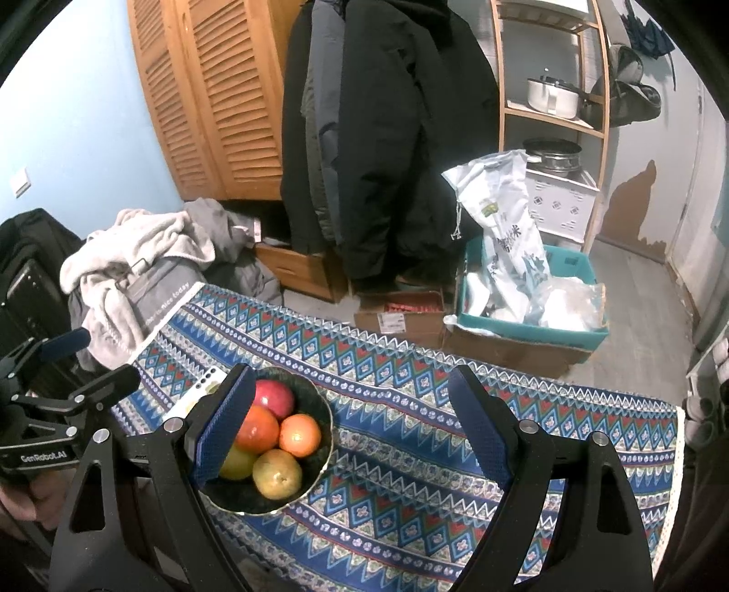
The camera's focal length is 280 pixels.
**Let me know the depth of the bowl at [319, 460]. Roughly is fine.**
12 inches

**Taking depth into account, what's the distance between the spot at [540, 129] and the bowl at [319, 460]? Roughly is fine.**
40 inches

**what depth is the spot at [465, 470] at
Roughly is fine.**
12 inches

